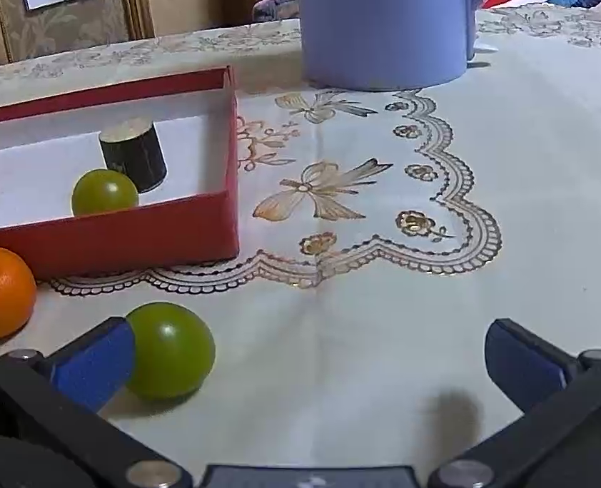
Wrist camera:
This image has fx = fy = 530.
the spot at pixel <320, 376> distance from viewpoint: 0.18 m.
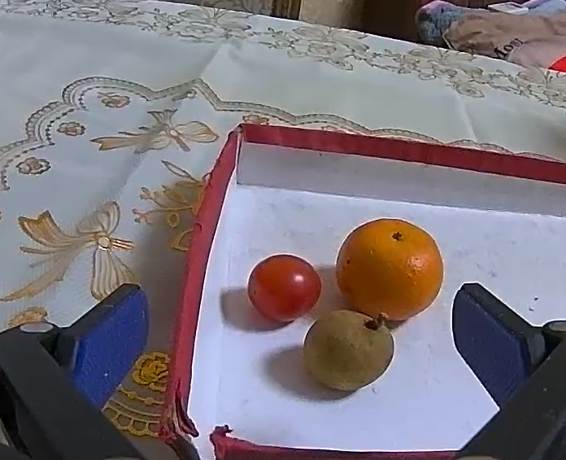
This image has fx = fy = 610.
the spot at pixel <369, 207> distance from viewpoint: 0.32 m.
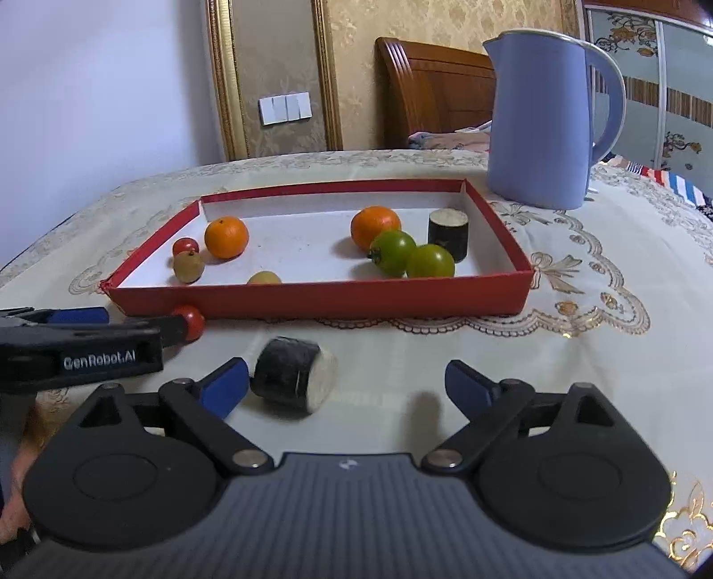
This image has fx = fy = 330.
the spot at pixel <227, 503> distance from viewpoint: 0.04 m.
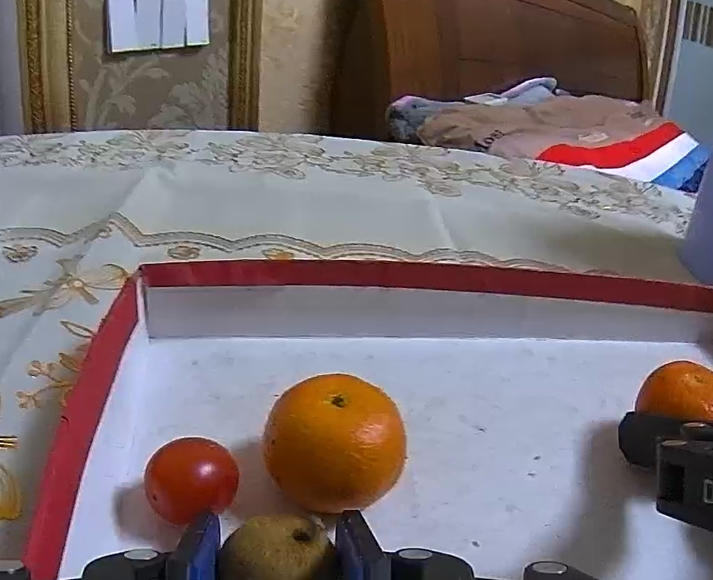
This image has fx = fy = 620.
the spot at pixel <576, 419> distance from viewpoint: 0.24 m.
